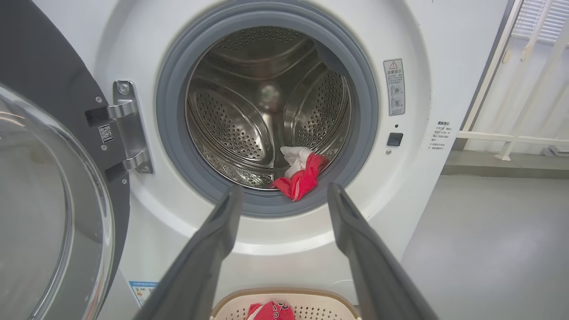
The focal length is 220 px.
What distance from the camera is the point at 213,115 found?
27.15 inches

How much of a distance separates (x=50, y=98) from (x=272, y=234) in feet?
1.22

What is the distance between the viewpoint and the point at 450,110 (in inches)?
12.58

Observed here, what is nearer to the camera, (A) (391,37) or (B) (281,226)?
(A) (391,37)

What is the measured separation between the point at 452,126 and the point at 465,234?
0.79 m

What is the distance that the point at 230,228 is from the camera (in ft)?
0.28

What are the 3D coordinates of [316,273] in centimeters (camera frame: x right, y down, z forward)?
(6.8, 22.6, 47.3)

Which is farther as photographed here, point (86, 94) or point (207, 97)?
point (207, 97)

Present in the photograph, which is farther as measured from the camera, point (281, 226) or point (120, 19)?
point (281, 226)

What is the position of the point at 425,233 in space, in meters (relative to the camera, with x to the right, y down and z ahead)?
(0.571, 0.254, 0.866)

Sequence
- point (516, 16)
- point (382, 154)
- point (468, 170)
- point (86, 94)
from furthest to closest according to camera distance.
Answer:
1. point (468, 170)
2. point (516, 16)
3. point (382, 154)
4. point (86, 94)

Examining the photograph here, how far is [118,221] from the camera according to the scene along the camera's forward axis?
11.36 inches

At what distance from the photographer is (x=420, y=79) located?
11.99 inches

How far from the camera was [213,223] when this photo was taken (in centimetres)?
8.2

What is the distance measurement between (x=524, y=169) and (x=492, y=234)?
2.604 ft

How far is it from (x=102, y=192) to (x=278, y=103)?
55.8cm

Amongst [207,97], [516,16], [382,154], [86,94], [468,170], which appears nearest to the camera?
[86,94]

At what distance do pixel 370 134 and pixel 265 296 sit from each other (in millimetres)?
391

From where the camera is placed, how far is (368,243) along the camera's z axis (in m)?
0.07

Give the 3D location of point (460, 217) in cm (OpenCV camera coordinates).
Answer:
(80.4, 21.3, 96.6)

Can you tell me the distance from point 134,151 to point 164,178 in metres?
0.06

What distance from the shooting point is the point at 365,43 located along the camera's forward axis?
0.941 ft

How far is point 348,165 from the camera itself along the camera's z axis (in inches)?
14.74
